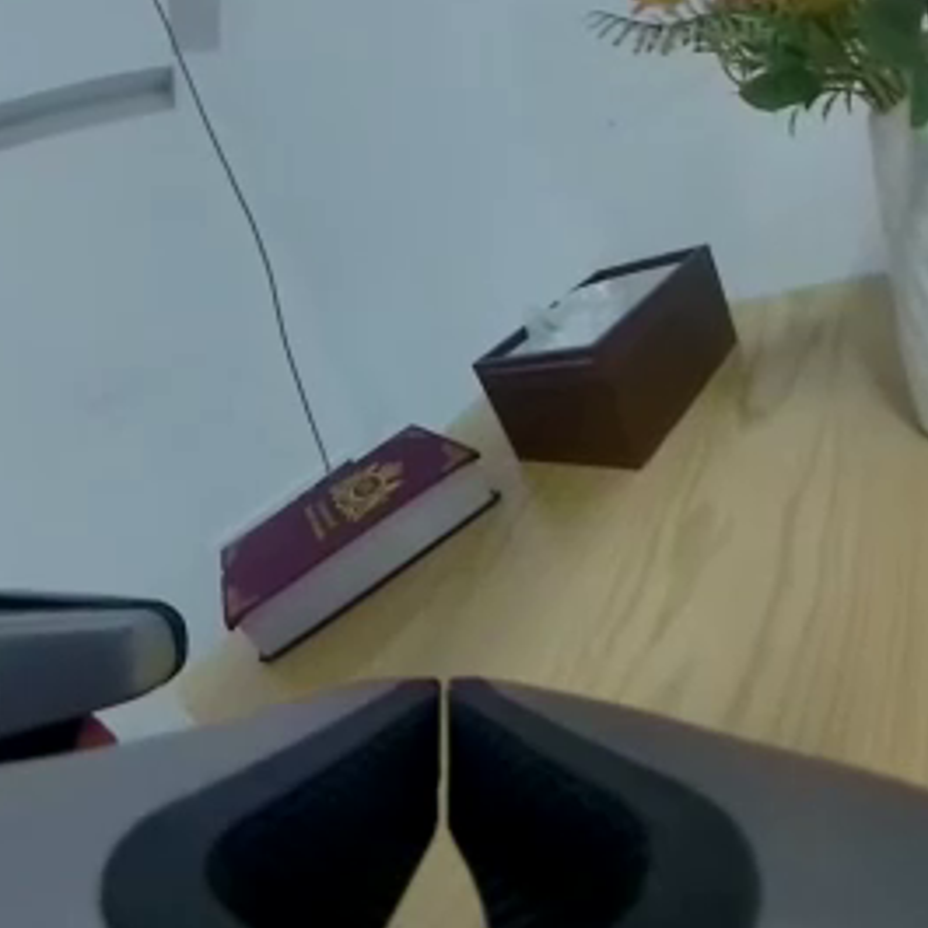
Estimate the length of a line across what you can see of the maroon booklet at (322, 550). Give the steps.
Physical size ~ 21.6 cm
Opposite edges: (226, 616), (469, 451)
Size in pixels = sqrt((469 - 226)**2 + (616 - 451)**2) = 294 px
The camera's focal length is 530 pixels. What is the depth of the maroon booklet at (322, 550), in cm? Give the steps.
Distance = focal length * physical size / size in pixels = 530 * 21.6 / 294 = 38.9 cm
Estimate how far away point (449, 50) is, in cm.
57.8
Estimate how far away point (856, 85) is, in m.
0.16
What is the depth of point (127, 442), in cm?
76.4
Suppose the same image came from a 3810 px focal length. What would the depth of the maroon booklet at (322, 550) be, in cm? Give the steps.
Distance = focal length * physical size / size in pixels = 3810 * 21.6 / 294 = 279.9 cm
